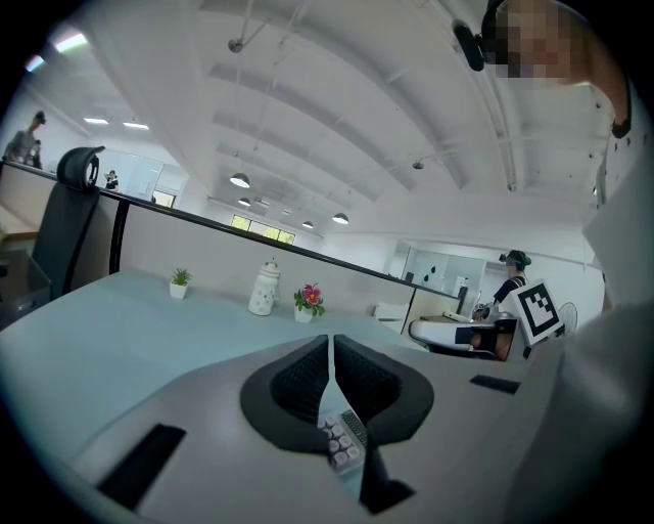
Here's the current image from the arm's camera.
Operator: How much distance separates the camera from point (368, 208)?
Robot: 522.5 cm
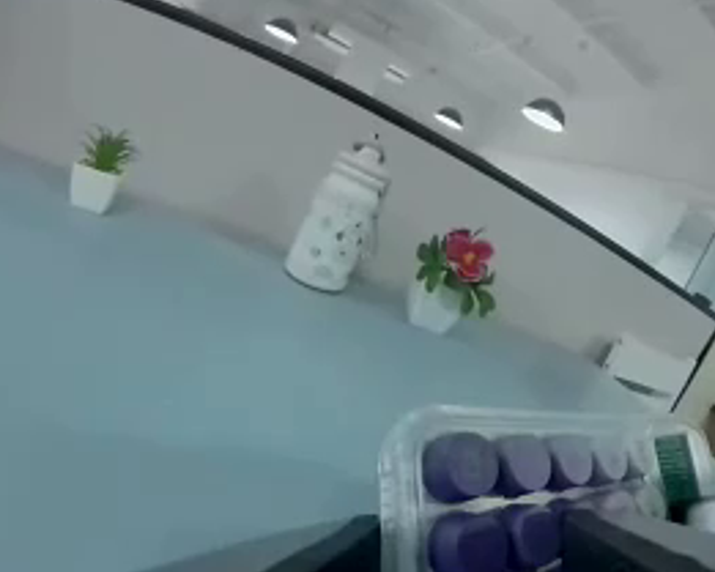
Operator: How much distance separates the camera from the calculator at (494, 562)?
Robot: 8.5 cm
